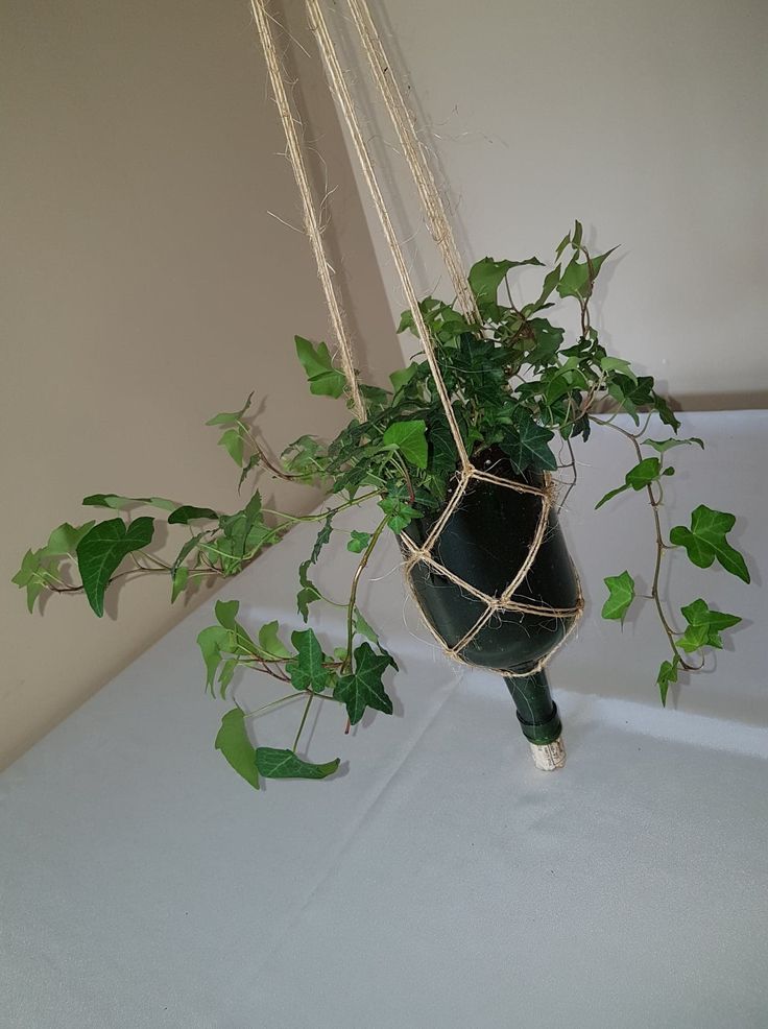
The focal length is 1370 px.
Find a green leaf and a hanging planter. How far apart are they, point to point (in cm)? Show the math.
Green leaf: pixel (109, 554), depth ≈ 74.0 cm
Hanging planter: pixel (501, 589), depth ≈ 77.3 cm
Offset across the image ≈ 21.5 cm
Depth offset = 77.3 - 74.0 = 3.3 cm
Straight-line distance = sqrt(offset across the image^2 + depth offset^2) = sqrt(21.5^2 + 3.3^2) = 21.8 cm
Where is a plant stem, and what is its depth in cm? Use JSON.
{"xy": [658, 543], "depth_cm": 79.3}
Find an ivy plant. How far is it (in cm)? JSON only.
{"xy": [404, 483], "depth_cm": 75.2}
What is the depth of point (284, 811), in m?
0.92
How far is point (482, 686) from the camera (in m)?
0.98
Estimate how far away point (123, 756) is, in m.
1.05
